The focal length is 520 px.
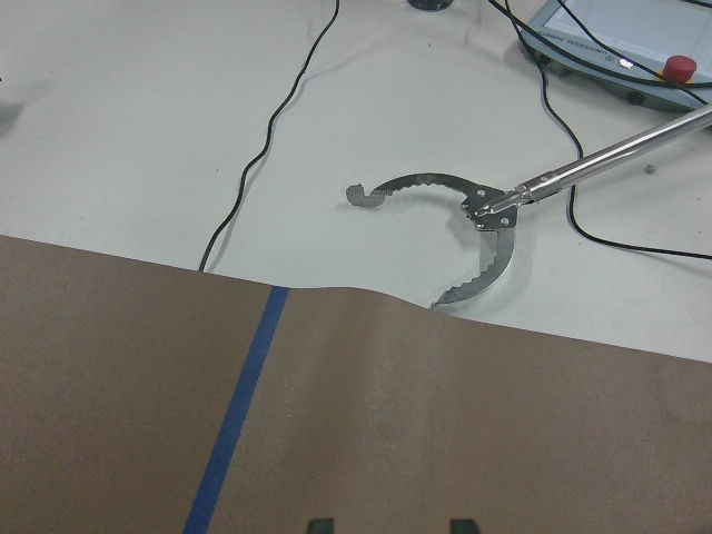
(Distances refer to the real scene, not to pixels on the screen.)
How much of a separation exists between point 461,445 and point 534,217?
280 millimetres

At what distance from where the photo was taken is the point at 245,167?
49.7cm

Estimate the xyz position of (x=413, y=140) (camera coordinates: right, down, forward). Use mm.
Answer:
(57, -131, 522)

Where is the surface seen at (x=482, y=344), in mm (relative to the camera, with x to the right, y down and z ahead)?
(65, 38, 268)

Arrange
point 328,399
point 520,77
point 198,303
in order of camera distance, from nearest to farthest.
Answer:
point 328,399
point 198,303
point 520,77

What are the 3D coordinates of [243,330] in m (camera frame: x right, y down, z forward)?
(-0.060, 0.032, 0.272)

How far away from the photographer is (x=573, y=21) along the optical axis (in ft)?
1.981

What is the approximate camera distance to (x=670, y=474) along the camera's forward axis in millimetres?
230

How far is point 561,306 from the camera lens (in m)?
0.406

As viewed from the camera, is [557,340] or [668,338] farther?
[668,338]

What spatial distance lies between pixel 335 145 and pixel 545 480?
376 millimetres

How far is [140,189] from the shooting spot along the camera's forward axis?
47.9cm

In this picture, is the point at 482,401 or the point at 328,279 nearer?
the point at 482,401

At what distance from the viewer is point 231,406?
0.812ft

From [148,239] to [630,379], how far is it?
37.4 cm

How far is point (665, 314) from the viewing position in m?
0.402

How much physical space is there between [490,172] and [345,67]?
0.222 m

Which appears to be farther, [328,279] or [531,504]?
[328,279]

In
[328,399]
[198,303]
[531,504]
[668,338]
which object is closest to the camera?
[531,504]

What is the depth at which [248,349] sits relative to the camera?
0.870 ft

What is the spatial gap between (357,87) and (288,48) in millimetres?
111

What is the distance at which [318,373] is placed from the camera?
25.7 centimetres
